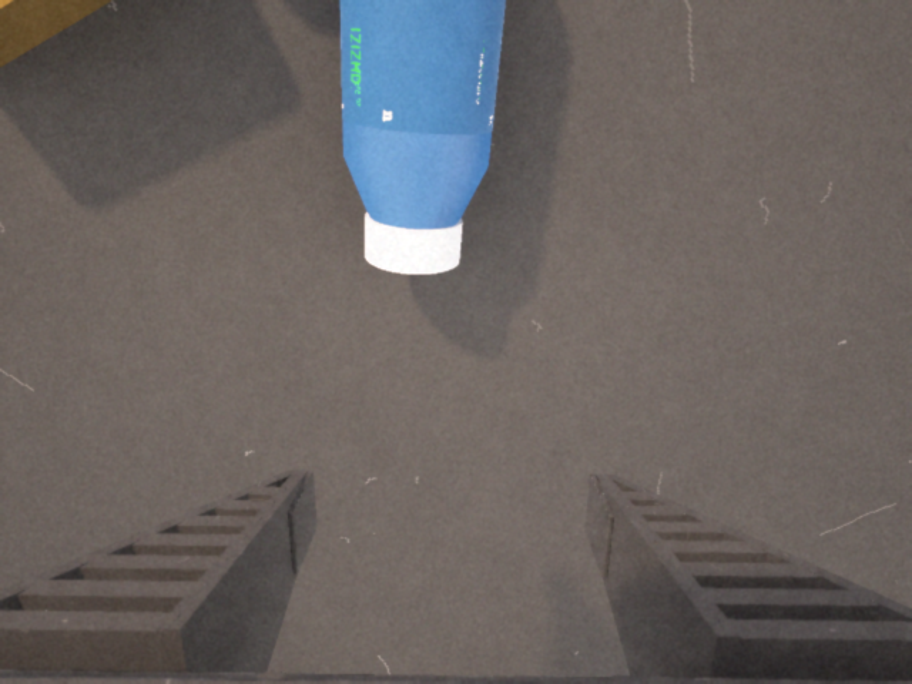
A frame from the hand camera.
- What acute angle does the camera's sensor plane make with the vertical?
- 62°
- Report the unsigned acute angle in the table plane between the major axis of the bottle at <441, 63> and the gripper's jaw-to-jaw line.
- 86°
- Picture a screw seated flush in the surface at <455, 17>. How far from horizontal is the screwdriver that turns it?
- 66°
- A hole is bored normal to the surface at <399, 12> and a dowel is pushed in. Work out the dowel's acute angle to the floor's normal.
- 12°
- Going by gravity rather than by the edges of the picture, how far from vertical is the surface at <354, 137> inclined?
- 38°
